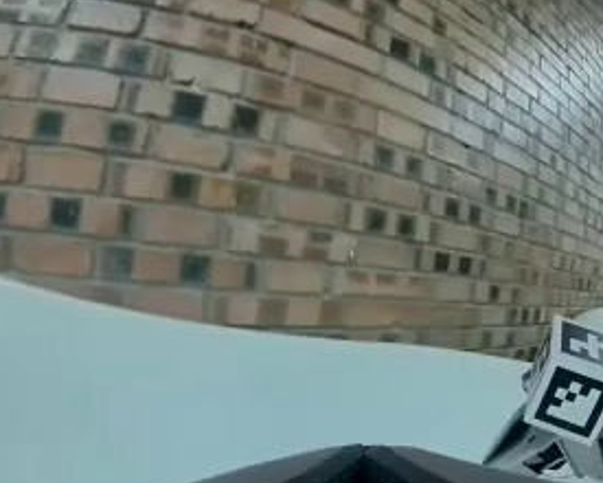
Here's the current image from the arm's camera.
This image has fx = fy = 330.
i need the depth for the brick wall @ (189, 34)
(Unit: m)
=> I'd estimate 0.479 m.
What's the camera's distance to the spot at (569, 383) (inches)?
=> That's 7.5 in.
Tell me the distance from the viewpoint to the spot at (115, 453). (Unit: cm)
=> I'd estimate 37.6 cm.
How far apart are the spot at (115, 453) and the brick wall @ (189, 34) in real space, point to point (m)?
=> About 0.619 m, straight-line.
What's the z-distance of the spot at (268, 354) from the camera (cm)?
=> Approximately 48.5 cm.
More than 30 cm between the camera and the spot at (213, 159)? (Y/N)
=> Y.
